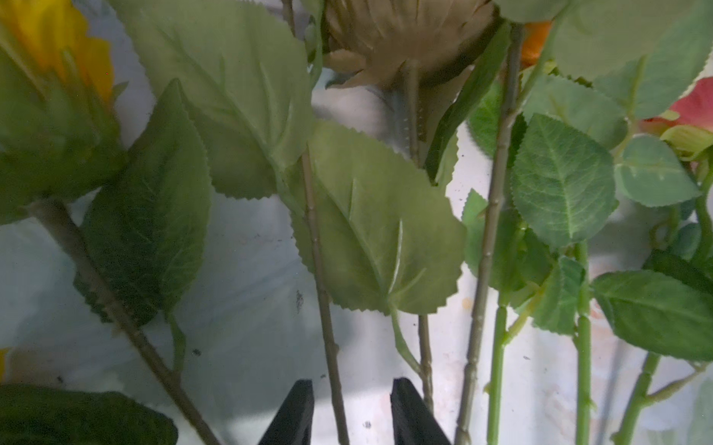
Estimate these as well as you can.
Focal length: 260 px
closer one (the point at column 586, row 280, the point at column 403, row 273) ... the point at column 403, row 273
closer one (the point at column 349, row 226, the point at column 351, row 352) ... the point at column 349, row 226
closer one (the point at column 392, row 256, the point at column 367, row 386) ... the point at column 392, row 256
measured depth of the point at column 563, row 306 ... 10.6 cm
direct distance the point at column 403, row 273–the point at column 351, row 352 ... 4.8 cm
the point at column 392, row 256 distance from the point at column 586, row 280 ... 10.8 cm
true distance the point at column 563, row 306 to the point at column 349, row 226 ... 9.5 cm
